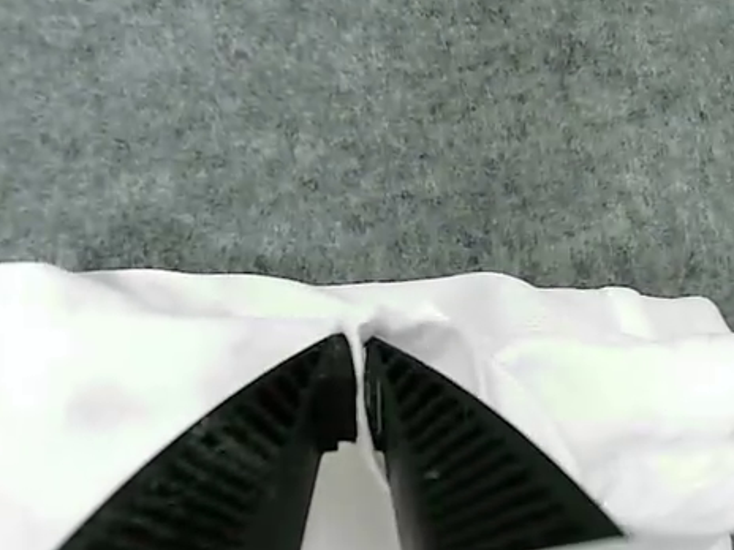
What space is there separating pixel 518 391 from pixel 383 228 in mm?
50

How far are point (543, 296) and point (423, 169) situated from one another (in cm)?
4.4

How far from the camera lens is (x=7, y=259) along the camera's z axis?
15.8 centimetres

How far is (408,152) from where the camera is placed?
18.3 centimetres

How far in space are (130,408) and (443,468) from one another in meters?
0.071

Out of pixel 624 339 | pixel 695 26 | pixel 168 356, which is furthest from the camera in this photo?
pixel 695 26

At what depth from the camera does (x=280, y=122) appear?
17.7cm

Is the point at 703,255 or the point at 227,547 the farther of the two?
the point at 703,255

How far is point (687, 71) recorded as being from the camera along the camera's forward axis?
0.206 m

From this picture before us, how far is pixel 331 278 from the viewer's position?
6.77 inches

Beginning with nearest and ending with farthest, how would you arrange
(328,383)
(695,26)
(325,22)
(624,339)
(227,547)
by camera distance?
(227,547) < (328,383) < (624,339) < (325,22) < (695,26)

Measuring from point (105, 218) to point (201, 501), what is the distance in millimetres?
93

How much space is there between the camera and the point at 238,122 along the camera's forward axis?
175mm

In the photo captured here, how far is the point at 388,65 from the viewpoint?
186mm

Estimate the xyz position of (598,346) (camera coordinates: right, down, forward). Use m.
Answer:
(0.052, 0.016, 0.162)

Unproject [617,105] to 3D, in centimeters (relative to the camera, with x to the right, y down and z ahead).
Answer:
(7.0, -4.8, 19.8)

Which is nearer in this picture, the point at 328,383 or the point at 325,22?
the point at 328,383

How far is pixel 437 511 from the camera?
0.089 meters

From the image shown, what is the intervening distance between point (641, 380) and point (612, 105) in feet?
0.264

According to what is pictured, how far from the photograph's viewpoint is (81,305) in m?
0.143

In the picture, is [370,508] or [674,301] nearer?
[370,508]

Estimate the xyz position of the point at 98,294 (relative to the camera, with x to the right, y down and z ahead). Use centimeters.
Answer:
(-5.3, 0.4, 14.5)

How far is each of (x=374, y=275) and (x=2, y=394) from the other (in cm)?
8.2
